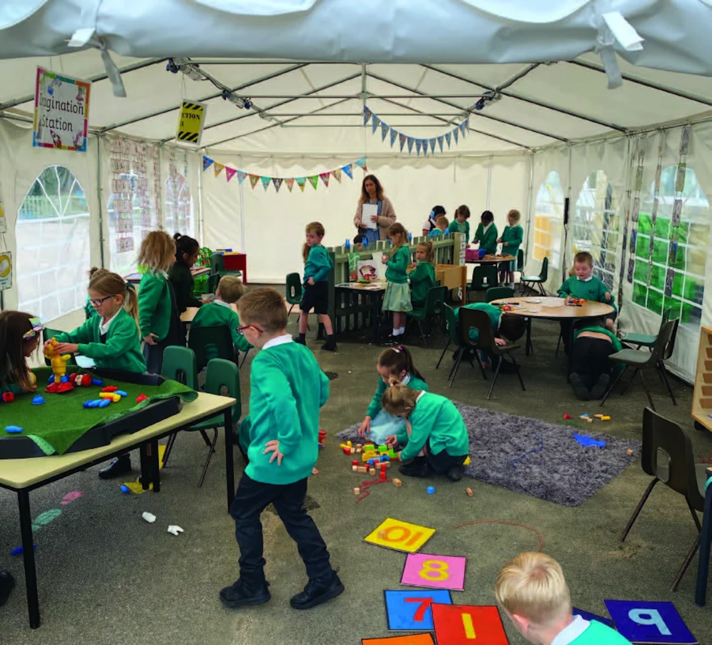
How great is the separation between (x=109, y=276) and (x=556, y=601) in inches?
121

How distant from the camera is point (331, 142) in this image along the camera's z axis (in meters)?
12.4

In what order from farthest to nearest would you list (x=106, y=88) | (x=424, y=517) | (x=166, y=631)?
1. (x=106, y=88)
2. (x=424, y=517)
3. (x=166, y=631)

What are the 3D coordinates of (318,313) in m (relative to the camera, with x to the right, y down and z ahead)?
(-0.46, -0.11, 8.16)

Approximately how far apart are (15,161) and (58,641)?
5116mm

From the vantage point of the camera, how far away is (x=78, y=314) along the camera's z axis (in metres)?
8.34

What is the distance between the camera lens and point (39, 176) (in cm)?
705

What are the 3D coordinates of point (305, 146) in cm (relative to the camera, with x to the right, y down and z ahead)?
(-93, -327, 1260)

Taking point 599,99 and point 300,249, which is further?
point 300,249

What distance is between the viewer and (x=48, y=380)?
3.67m

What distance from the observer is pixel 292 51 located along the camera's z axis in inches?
87.4

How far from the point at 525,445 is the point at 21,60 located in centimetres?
492

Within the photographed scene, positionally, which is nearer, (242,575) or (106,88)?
(242,575)

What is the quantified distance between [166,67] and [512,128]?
607 cm

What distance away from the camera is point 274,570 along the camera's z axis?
3.41 metres

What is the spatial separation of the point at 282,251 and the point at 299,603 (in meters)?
11.2

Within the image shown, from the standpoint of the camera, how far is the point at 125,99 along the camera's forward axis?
7430 millimetres

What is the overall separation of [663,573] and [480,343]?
10.8ft

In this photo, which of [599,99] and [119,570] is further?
[599,99]

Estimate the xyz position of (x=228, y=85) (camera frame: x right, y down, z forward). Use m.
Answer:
(-1.51, -2.81, 8.05)

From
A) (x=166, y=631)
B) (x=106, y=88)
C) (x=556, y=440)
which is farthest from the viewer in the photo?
(x=106, y=88)

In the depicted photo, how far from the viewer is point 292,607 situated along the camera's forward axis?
3096mm

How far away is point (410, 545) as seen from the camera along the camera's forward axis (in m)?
3.65
